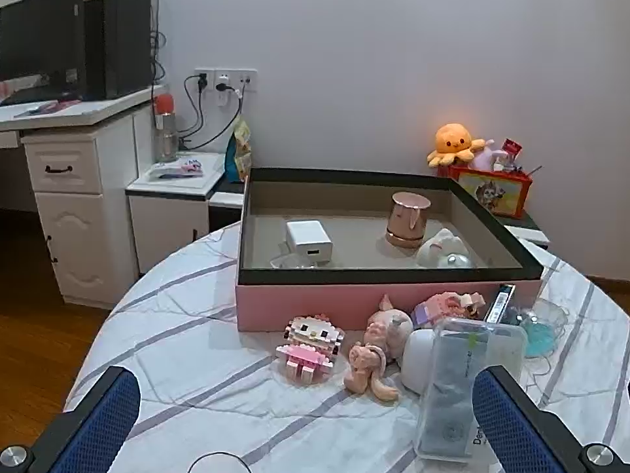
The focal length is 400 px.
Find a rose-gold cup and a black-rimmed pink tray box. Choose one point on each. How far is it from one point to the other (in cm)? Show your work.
Rose-gold cup: pixel (408, 219), depth ~ 43.9 cm
Black-rimmed pink tray box: pixel (324, 290), depth ~ 31.2 cm
Difference in the image plane ~ 12.1 cm
Depth difference = 43.9 - 31.2 = 12.7 cm
Distance = sqrt(difference in the image plane**2 + depth difference**2) = sqrt(12.1**2 + 12.7**2) = 17.5 cm
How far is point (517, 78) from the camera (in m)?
1.289
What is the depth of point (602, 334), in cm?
32.8
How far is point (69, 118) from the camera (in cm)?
99.6
